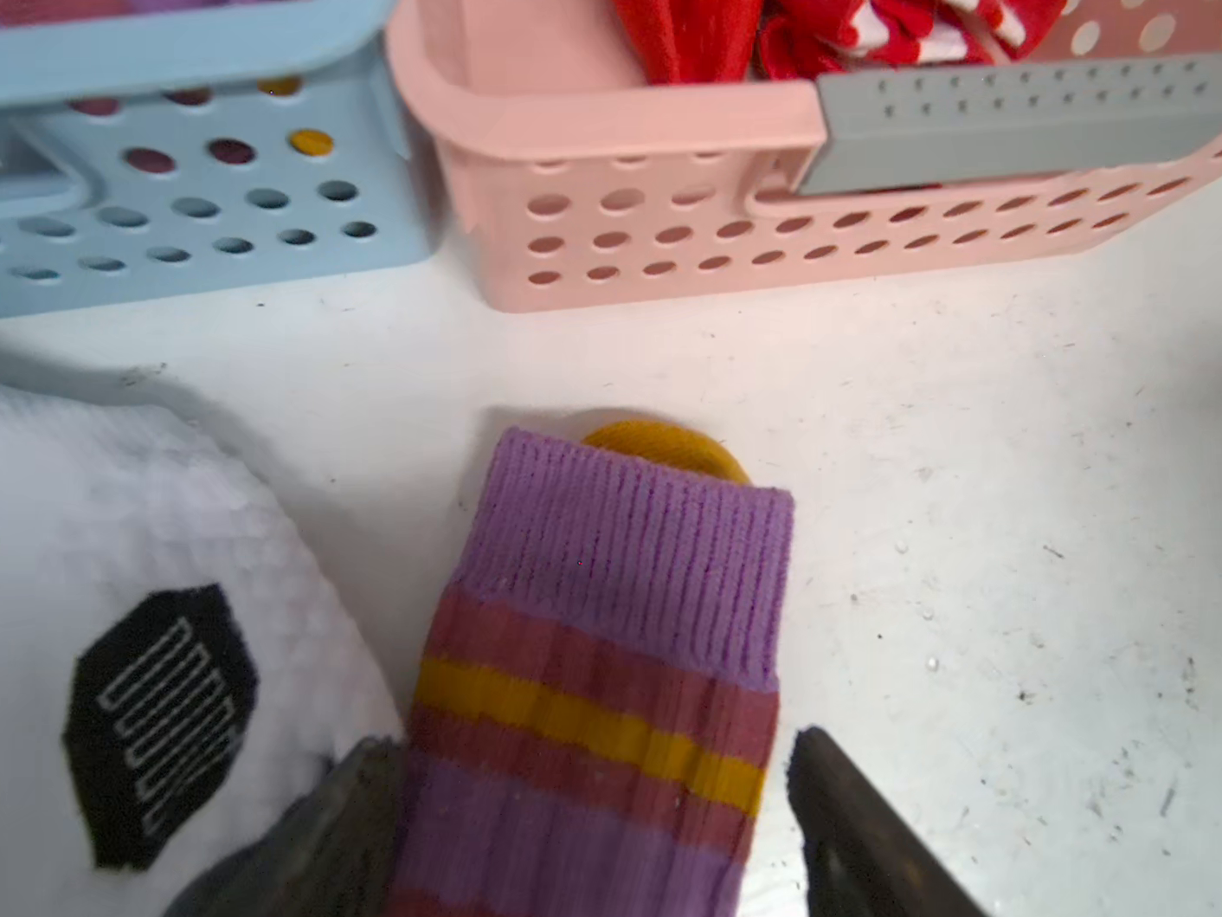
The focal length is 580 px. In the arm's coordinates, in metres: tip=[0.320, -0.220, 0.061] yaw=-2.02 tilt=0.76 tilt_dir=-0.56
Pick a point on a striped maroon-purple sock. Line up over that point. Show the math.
Striped maroon-purple sock: at (594, 639)
Going straight down, the gripper lands at: (569, 716)
Gap right in the picture ≈ 0.005 m
Gap up in the picture ≈ 0.016 m
Picture right, in the arm's axes = (cos(yaw), sin(yaw)) = (cos(-2.02), sin(-2.02)) = (-0.434, -0.901)
Picture up, in the arm's axes = (-sin(yaw), cos(yaw)) = (0.901, -0.434)
Move = gap right × picture right + gap up × picture up = 0.005 × (-0.434, -0.901) + 0.016 × (0.901, -0.434) = (0.012, -0.011) m
Target = tip + move = (0.320, -0.220) + (0.012, -0.011) = (0.332, -0.231) m
Length of the move = √(0.012² + (-0.011)²) = 0.016 m
Lined up to begin with (within 0.02 m)? 0.016 < 0.02, so yes
